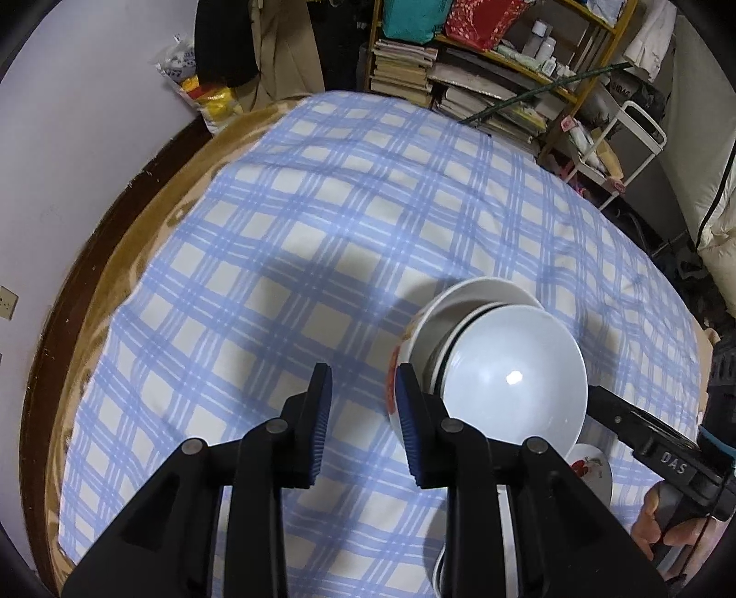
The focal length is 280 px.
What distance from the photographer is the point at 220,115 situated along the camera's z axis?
710mm

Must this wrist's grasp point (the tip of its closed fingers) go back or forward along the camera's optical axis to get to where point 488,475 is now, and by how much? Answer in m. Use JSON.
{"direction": "back", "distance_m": 0.075}

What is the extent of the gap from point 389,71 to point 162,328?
92.5 centimetres

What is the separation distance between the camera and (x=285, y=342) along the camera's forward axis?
0.20 meters

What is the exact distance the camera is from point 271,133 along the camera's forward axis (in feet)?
1.00

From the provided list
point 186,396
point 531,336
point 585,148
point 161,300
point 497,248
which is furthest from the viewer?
point 585,148

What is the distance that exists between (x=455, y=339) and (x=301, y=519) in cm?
16.4

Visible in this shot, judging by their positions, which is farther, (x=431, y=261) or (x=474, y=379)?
(x=431, y=261)

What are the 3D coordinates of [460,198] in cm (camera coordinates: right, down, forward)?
(9.9, -10.3, 26.8)

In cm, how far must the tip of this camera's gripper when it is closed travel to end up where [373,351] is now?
7.1

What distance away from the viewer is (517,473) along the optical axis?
6.1 centimetres

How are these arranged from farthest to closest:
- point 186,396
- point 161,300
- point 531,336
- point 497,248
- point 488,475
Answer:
point 497,248, point 161,300, point 186,396, point 531,336, point 488,475

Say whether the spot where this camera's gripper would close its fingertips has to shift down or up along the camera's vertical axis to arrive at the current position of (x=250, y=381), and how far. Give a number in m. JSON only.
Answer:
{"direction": "down", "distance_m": 0.025}

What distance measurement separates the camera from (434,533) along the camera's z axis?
0.529 feet

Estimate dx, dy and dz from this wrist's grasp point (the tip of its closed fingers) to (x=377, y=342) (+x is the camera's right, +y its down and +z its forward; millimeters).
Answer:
(10, -3, 73)

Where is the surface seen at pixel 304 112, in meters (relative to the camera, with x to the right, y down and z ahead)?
(-0.082, -0.255, 0.322)

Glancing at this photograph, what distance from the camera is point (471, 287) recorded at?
163 millimetres

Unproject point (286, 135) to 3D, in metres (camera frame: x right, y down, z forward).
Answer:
(-0.096, -0.202, 0.301)

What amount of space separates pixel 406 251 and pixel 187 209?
9.16 inches

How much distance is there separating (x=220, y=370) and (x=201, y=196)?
0.19 meters

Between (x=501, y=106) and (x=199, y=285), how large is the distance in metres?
0.89

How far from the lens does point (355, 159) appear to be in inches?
10.80

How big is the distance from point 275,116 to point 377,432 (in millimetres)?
405

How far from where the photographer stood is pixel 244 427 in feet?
0.58

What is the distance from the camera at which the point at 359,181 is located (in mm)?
256

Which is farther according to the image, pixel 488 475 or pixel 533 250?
pixel 533 250

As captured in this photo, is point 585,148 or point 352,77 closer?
point 585,148
